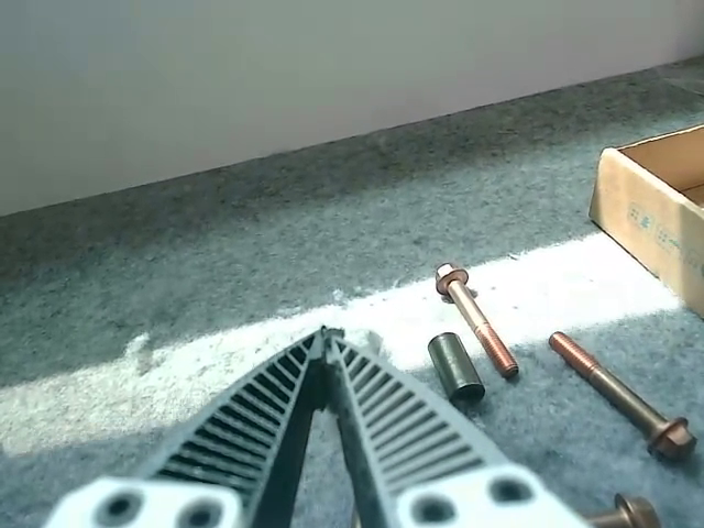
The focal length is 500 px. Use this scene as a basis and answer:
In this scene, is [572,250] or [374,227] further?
[374,227]

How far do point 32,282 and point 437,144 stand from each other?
331 mm

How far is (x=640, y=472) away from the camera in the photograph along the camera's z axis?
7.93 inches

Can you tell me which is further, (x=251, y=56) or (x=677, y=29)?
(x=677, y=29)

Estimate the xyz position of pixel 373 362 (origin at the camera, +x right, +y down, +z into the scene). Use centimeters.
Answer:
(0.5, 2.3, 11.6)

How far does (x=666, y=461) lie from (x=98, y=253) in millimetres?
369

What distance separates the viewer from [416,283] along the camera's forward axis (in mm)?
303

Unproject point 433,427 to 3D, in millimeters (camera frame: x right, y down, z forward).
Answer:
(15, 30, 93)

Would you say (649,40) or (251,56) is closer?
(251,56)

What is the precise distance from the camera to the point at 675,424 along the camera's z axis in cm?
20.1

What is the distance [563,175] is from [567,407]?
0.657 feet

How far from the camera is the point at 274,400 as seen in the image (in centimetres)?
10.4

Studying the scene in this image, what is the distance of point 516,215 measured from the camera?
34.0 centimetres

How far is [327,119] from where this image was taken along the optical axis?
1.472 ft

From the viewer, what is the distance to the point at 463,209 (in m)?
0.353

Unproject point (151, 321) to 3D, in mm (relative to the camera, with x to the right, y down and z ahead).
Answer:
(-124, 36, 307)

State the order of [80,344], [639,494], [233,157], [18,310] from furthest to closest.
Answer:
[233,157]
[18,310]
[80,344]
[639,494]

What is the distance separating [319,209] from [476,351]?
0.568ft

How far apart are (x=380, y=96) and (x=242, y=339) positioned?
266 mm

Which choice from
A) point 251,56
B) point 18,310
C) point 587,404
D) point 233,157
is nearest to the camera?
point 587,404

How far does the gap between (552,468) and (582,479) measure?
0.038ft

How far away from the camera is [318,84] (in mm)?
428

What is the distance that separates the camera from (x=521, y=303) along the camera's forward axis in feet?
0.915
